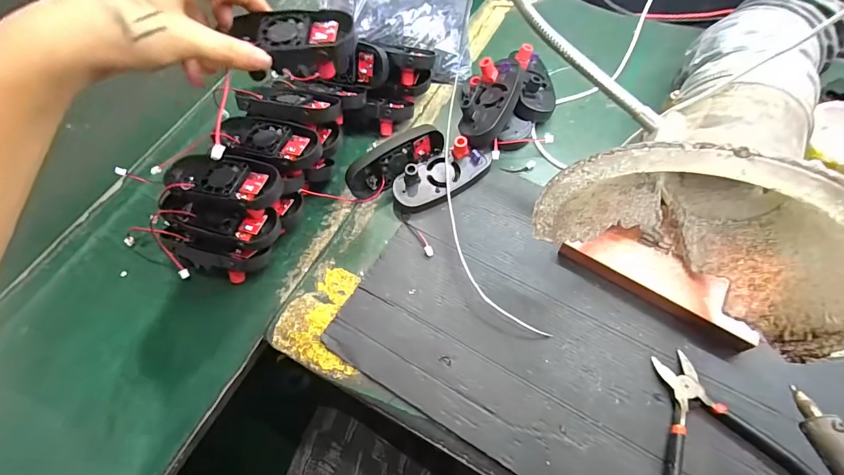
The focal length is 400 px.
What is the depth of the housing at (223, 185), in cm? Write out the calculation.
Opposite edges: (163, 176), (284, 188)
Actual span ≈ 11.4 cm
Span in the image = √((284 − 163)² + (188 − 176)²) = 122 px
Depth = focal length × actual span / span in the image = 400 × 11.4 / 122 = 37.4 cm
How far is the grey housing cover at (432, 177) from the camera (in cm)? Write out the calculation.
Opposite edges: (393, 205), (489, 151)
Actual span ≈ 11.9 cm
Span in the image = √((489 − 393)² + (205 − 151)²) = 110 px
Depth = focal length × actual span / span in the image = 400 × 11.9 / 110 = 43.3 cm
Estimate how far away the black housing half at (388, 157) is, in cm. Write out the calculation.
Opposite edges: (348, 189), (438, 130)
Actual span ≈ 11.5 cm
Span in the image = √((438 − 348)² + (189 − 130)²) = 108 px
Depth = focal length × actual span / span in the image = 400 × 11.5 / 108 = 42.6 cm
